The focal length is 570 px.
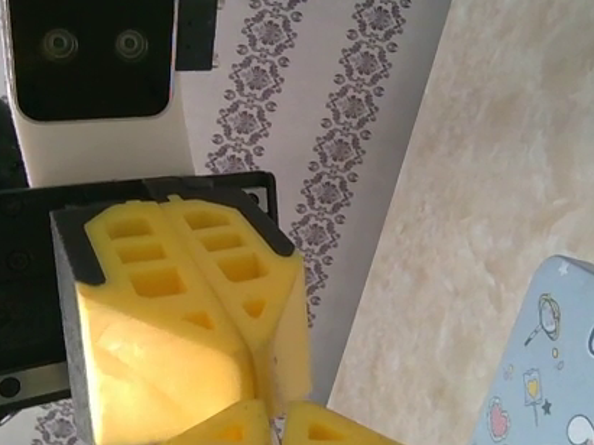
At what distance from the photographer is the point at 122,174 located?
16.9cm

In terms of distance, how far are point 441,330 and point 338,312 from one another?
314mm

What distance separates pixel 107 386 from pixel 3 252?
6.3cm

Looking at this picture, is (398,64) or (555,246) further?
(398,64)

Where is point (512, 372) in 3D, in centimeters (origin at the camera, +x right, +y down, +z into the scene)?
(9.6, 6.7, 25.6)

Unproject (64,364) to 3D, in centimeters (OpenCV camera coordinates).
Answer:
(-7.0, 4.3, 16.7)

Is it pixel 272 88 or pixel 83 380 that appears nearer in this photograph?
pixel 83 380

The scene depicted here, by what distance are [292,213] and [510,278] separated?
1.299 feet

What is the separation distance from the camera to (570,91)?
0.403m

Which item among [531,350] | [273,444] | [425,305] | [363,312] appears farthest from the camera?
[363,312]

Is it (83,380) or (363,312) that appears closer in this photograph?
(83,380)

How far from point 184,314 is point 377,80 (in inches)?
27.45

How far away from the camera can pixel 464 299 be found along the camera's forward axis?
0.476 metres

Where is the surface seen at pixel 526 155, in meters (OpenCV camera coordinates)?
(0.175, -0.051, 0.438)

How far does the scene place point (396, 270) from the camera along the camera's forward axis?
2.098 ft

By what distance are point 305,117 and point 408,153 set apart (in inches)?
5.72

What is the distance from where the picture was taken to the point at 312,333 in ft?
2.659

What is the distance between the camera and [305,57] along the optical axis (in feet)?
2.443

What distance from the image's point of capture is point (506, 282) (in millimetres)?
420

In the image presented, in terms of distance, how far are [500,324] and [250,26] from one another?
499 mm

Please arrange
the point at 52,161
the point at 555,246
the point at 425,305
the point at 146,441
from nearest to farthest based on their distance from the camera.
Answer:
the point at 146,441 → the point at 52,161 → the point at 555,246 → the point at 425,305

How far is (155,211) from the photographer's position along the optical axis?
14.2cm

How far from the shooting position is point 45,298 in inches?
6.24
